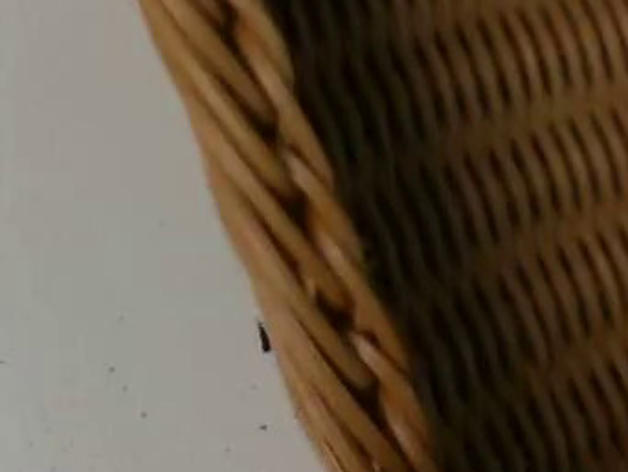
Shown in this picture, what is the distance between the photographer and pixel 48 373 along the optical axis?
0.645 ft

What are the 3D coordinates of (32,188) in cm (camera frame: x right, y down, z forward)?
(-4.9, -0.8, 20.2)

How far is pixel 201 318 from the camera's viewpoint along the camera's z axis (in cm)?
20.7

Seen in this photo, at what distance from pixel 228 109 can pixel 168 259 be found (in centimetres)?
5.5

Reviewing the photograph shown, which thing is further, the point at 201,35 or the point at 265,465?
the point at 265,465

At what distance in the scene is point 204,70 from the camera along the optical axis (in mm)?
159

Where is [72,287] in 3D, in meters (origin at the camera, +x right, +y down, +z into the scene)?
(-0.042, 0.009, 0.201)

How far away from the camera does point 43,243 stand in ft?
0.660

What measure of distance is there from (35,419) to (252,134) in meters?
0.069

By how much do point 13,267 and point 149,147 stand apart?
33 millimetres

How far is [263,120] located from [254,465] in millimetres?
74

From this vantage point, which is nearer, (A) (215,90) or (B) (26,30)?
(A) (215,90)

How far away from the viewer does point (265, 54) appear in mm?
160

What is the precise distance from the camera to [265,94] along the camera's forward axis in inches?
6.26

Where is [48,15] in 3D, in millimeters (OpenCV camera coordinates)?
(-47, -40, 210)

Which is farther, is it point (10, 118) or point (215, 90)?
point (10, 118)

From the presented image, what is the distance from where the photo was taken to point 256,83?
0.159 m

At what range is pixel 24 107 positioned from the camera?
20.5cm

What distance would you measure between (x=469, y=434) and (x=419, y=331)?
0.022m

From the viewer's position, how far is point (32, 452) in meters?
0.193
